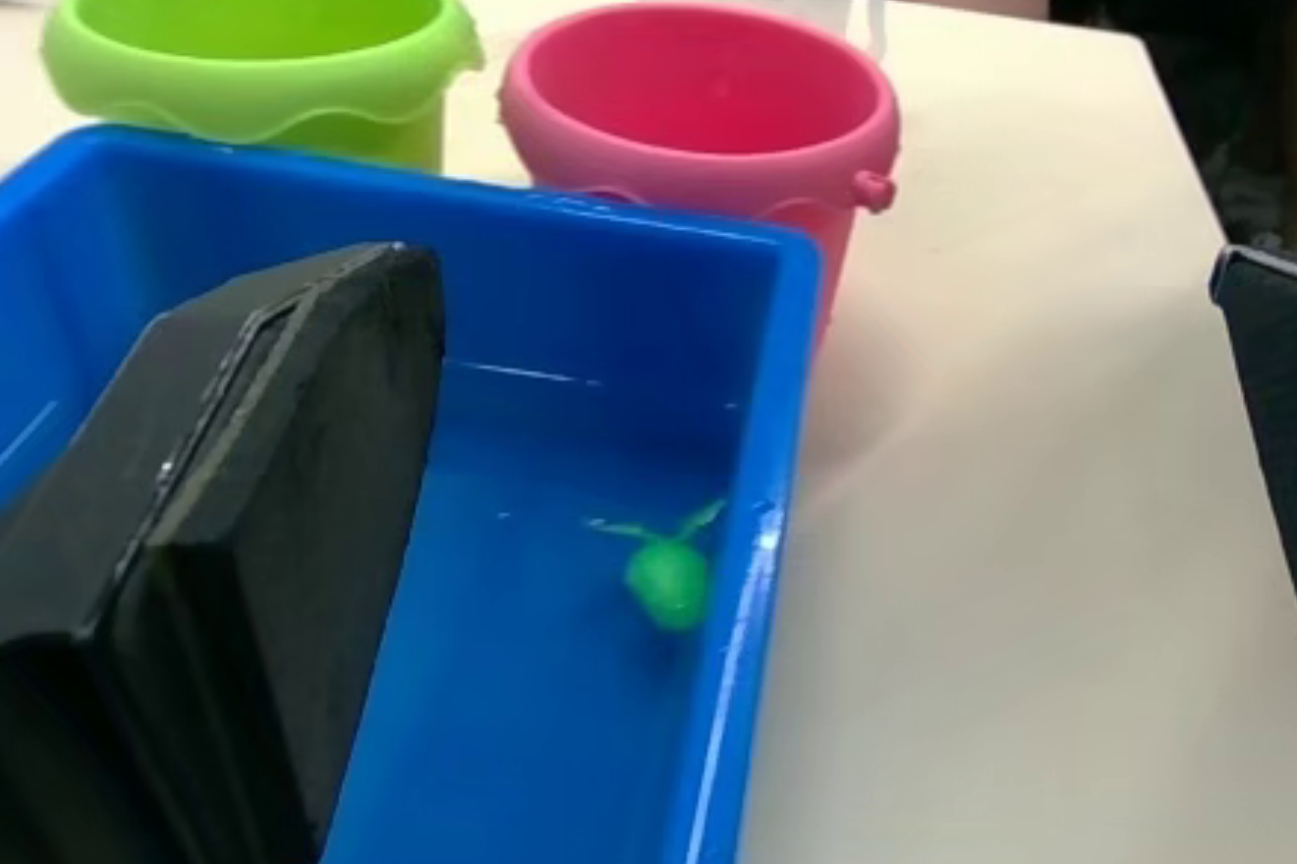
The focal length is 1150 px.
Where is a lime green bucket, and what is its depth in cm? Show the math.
Location: (310, 75)
Edge pixels: (53, 15), (459, 72)
Size in the image = √((459 − 53)² + (72 − 15)²) = 410 px
True size ≈ 10.4 cm
Distance from the camera = focal length × true size / size in the image = 1150 × 10.4 / 410 = 29.2 cm
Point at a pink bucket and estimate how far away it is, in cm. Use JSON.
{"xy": [747, 113], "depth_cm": 35.8}
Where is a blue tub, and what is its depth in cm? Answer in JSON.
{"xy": [552, 753], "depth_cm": 22.4}
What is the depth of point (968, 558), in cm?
30.2
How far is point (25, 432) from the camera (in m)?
0.27
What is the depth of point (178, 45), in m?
0.34
